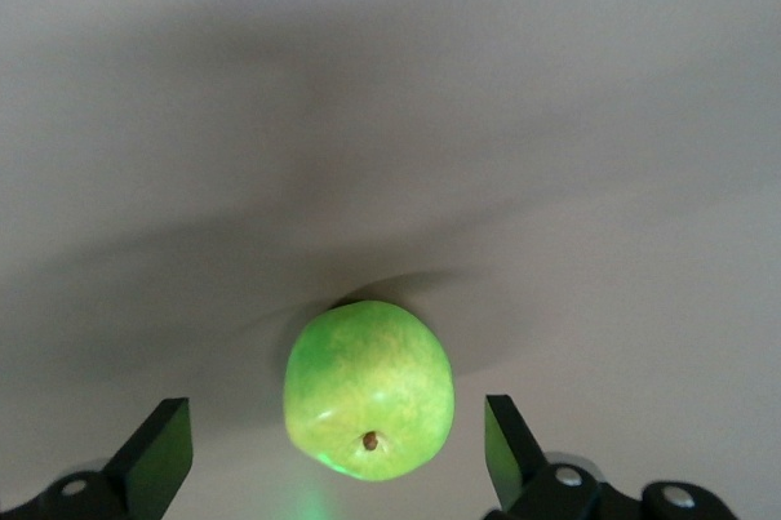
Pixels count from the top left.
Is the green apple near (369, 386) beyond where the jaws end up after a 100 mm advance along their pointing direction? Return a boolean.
false
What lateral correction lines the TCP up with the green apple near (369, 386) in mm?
right: 11 mm
